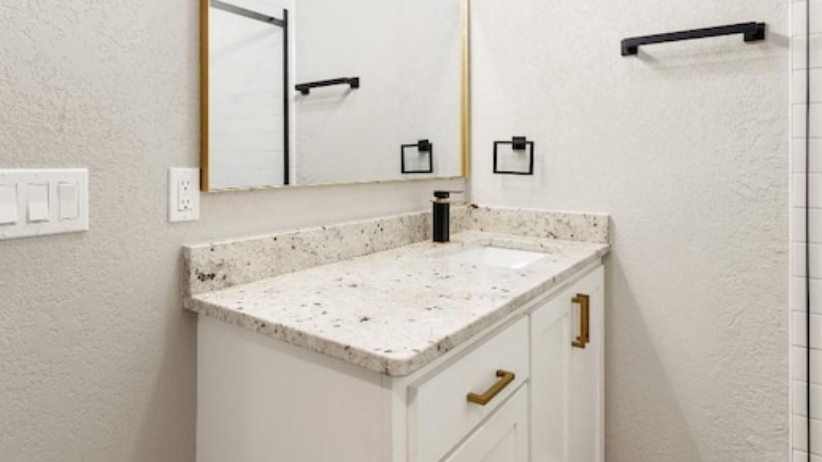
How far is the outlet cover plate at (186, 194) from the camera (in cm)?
109.6
